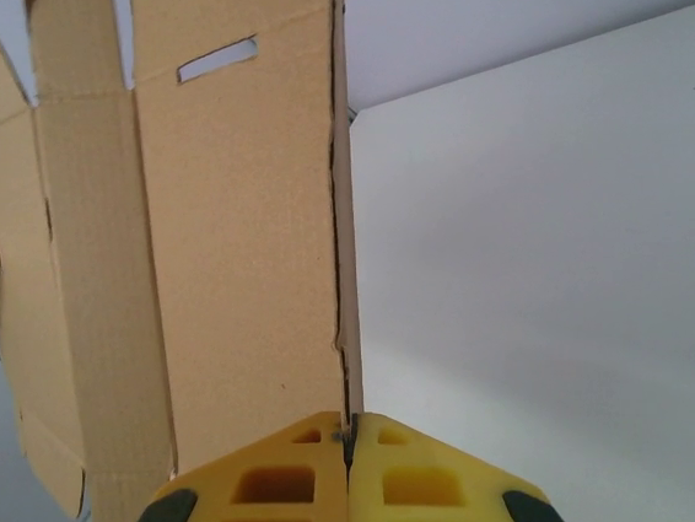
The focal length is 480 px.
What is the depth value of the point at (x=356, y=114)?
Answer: Looks like 91.3 cm.
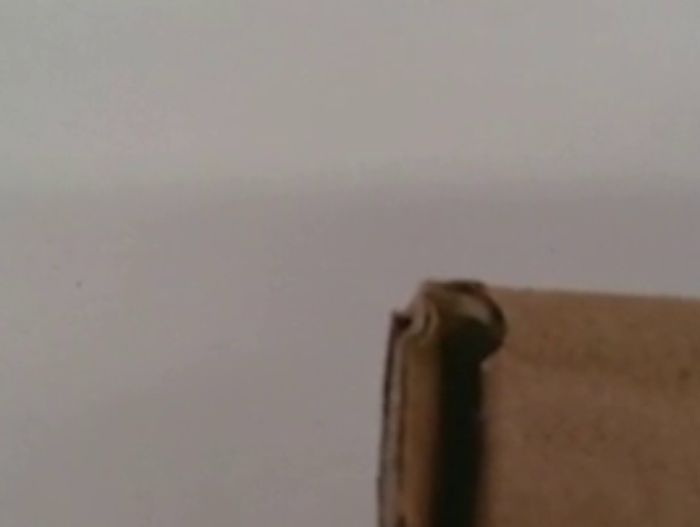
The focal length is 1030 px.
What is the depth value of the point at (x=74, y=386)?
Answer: Looks like 19.9 cm.
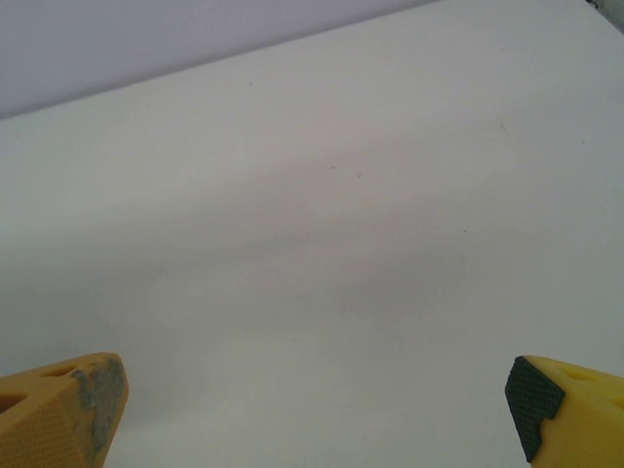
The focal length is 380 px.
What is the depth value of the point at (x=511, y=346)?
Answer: Looks like 24.6 cm.
